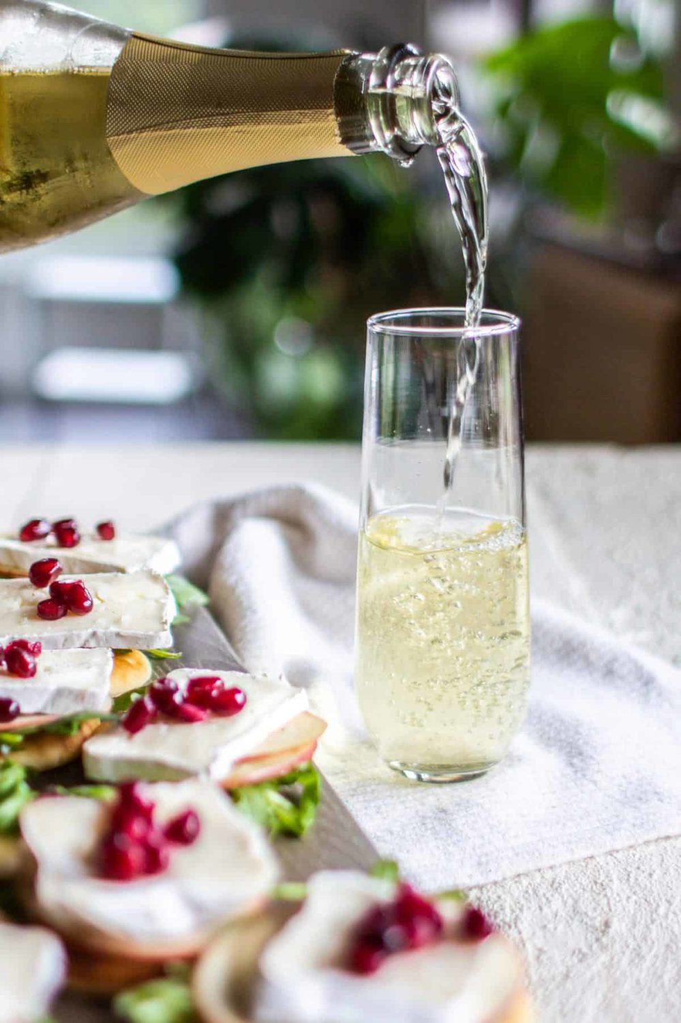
Prompt: the depth at the brie cheese slice at <157, 896>?
(A) 44.1 centimetres (B) 28.0 centimetres
Response: A

Prompt: Estimate how far from the lens the stemless champagne flute at <442, 542> is.
(A) 57.1 centimetres (B) 96.6 centimetres
Response: A

Prompt: Estimate the true distance between the brie cheese slice at <157, 896> and the surface at <380, 725>.
(A) 7.0 centimetres (B) 33.7 centimetres (C) 15.4 centimetres (D) 73.7 centimetres
Response: C

